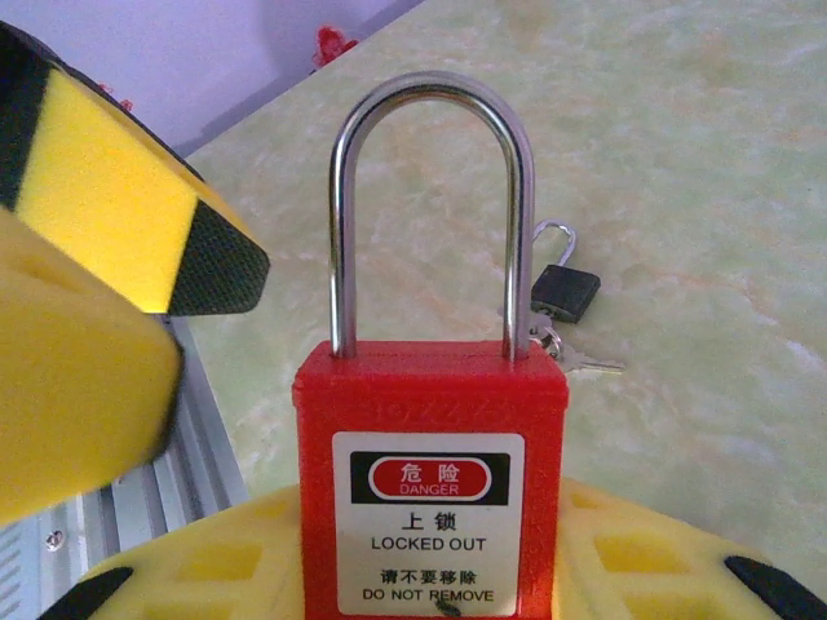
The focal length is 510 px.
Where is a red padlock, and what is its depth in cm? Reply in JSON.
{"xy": [433, 413], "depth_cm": 6.9}
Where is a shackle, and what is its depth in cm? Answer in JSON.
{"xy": [429, 84], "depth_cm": 7.0}
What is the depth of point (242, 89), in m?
0.621
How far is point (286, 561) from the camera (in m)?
0.066
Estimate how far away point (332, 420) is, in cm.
7.0
